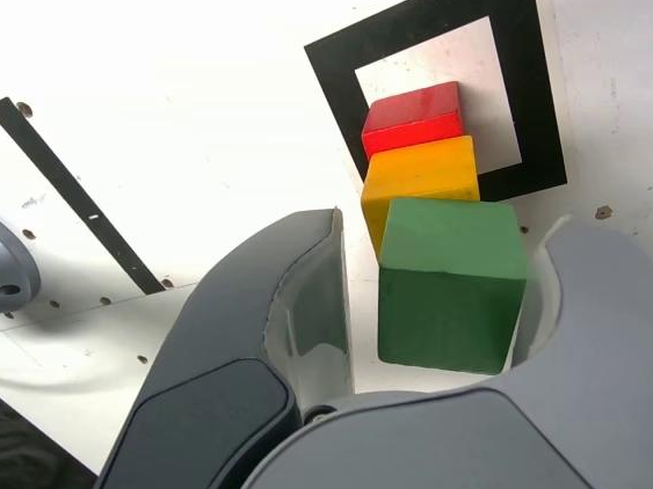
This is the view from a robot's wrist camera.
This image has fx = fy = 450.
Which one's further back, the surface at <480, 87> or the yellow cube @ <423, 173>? surface at <480, 87>
